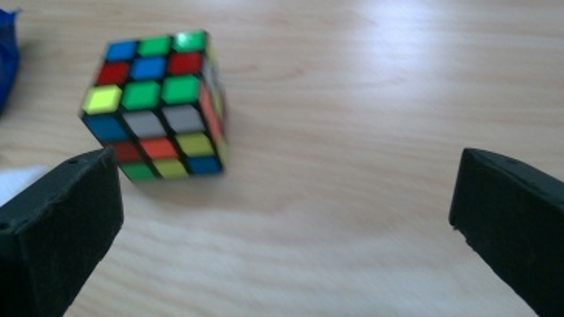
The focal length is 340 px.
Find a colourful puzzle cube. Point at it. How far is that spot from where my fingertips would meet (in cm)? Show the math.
Where the fingertips would meet: at (283, 157), depth ≈ 11.2 cm
Colourful puzzle cube: at (152, 115), depth ≈ 15.5 cm
Forward = object depth - fingertip depth = 15.5 - 11.2 = 4.3 cm
Right of the fingertips ≈ -5.7 cm
Down from the fingertips ≈ -1.7 cm
Distance = √(forward² + right² + down²) = √(4.3² + (-5.7)² + (-1.7)²) = 7.3 cm
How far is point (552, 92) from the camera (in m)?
0.193
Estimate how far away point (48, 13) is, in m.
0.339
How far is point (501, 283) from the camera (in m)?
0.136
